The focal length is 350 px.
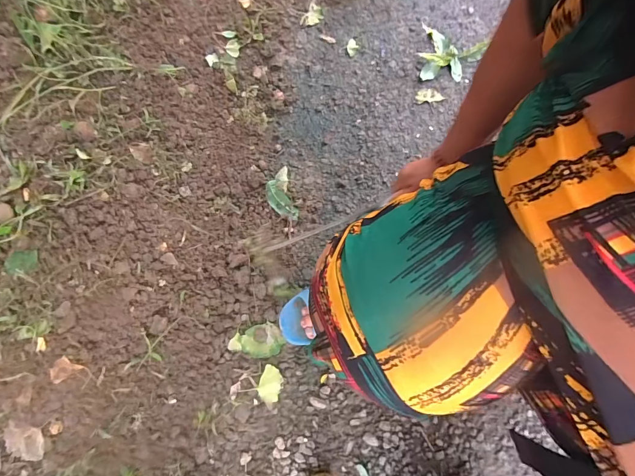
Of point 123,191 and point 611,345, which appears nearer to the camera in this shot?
point 611,345

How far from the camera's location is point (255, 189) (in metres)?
0.651

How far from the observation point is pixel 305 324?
543 mm

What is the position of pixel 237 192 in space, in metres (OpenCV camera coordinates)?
(-0.150, -0.085, 0.644)

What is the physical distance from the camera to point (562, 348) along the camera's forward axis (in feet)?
0.551

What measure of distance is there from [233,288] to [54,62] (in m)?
0.483

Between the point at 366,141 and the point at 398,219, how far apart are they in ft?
1.700

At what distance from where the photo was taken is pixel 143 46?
63.8 centimetres

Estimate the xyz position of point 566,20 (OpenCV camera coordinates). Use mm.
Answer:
(131, -115, 184)

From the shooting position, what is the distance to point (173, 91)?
0.650m

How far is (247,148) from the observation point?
664mm

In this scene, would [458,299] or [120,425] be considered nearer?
[458,299]

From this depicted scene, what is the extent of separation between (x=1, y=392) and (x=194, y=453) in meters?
0.281

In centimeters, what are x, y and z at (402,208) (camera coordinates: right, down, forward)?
(5.3, -1.9, 21.9)

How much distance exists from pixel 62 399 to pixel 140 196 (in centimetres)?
32.5

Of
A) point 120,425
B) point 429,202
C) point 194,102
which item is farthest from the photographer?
point 194,102

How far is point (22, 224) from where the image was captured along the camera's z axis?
0.516 m

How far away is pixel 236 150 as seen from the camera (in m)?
0.658

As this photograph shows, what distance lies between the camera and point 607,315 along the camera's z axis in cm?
14.5

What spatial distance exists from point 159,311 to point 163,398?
133 millimetres

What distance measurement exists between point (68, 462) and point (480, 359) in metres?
0.597

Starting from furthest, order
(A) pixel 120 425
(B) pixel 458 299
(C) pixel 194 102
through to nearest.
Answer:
(C) pixel 194 102, (A) pixel 120 425, (B) pixel 458 299

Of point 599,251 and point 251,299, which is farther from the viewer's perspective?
point 251,299
